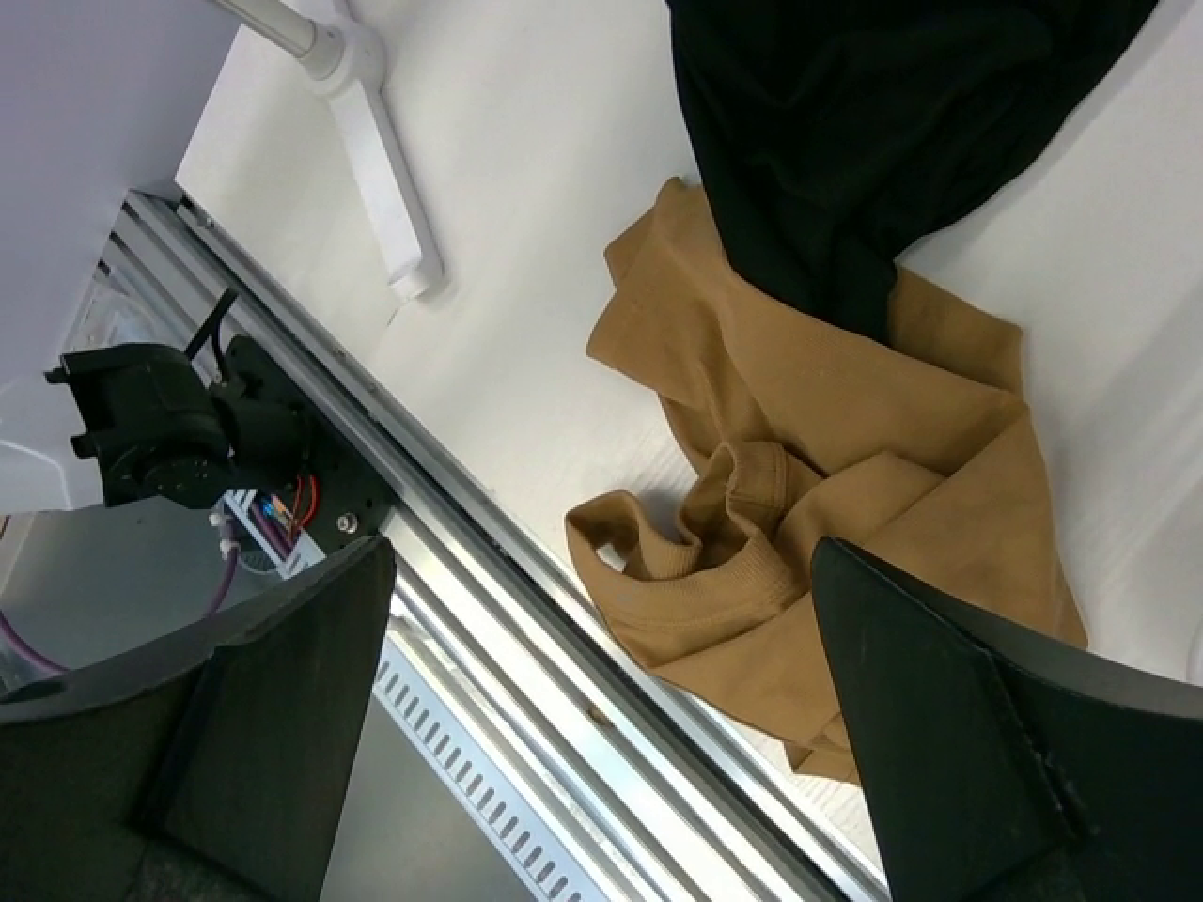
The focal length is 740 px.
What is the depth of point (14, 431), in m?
0.37
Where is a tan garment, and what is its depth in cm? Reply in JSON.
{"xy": [816, 433], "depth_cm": 31.8}
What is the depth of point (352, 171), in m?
0.52
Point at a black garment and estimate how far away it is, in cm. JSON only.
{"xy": [854, 123], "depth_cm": 31.3}
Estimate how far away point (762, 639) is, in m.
0.30
